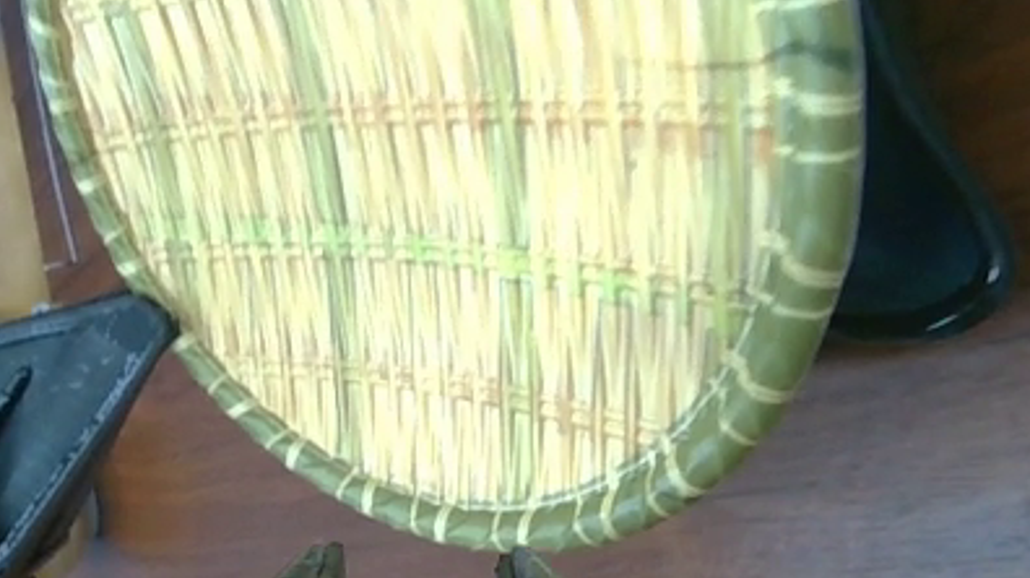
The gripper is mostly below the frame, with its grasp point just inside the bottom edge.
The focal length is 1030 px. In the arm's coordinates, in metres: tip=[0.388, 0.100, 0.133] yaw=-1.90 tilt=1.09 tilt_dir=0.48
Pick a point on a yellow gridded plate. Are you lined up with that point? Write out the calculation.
Yellow gridded plate: at (453, 102)
Where the gripper would land if lowered straight down: (641, 508)
Offset right in the picture ≈ -0.034 m
Offset up in the picture ≈ 0.069 m
Picture right, in the arm's axes = (cos(yaw), sin(yaw)) = (cos(-1.90), sin(-1.90)) = (-0.323, -0.946)
Picture up, in the arm's axes = (-sin(yaw), cos(yaw)) = (0.946, -0.323)
Move = offset right × picture right + offset up × picture up = -0.034 × (-0.323, -0.946) + 0.069 × (0.946, -0.323) = (0.076, 0.010) m
Target = tip + move = (0.388, 0.100) + (0.076, 0.010) = (0.464, 0.110) m
Length of the move = √(0.076² + 0.010²) = 0.077 m
Lined up (within 0.02 m)? 0.077 ≥ 0.02, so no
